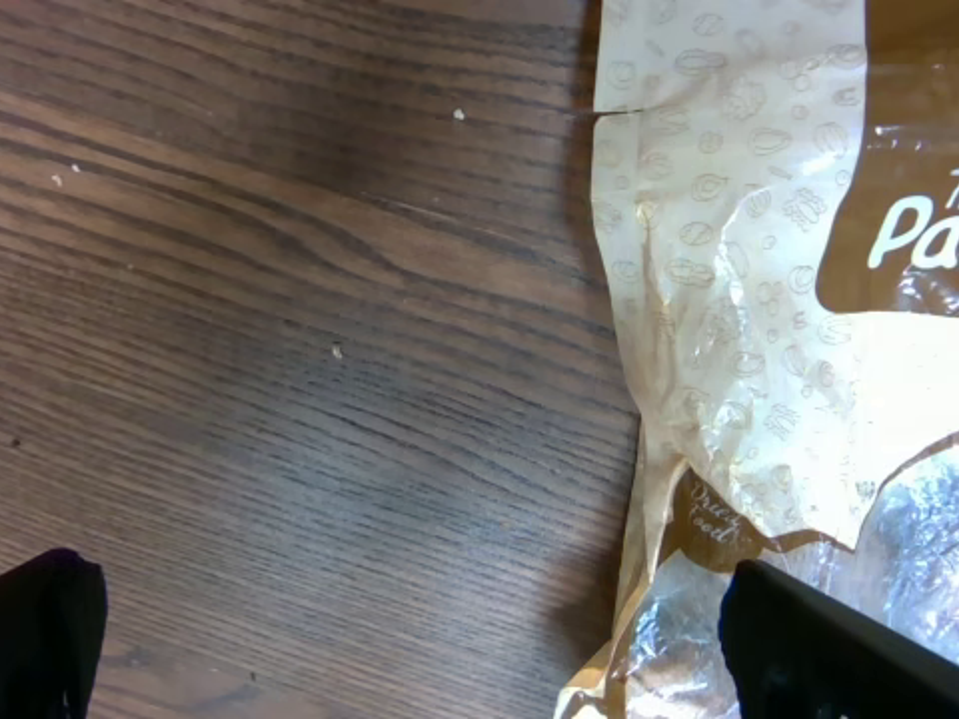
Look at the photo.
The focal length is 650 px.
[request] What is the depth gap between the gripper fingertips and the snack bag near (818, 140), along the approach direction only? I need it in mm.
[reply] 45
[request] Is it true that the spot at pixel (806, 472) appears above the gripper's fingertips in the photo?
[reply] yes
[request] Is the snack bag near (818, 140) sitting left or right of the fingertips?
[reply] right
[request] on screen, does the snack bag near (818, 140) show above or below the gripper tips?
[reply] above
